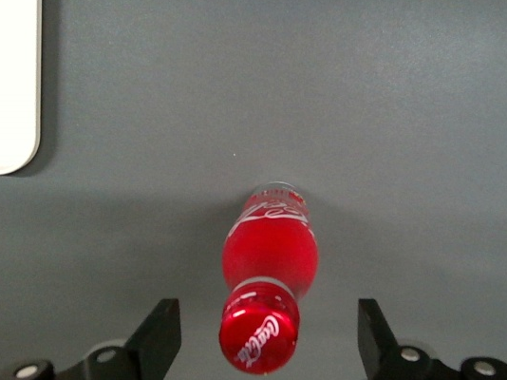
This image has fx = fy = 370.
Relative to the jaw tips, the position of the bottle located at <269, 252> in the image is higher.
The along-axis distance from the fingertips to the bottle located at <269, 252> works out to 13mm.
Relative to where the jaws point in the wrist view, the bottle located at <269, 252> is 22mm up.
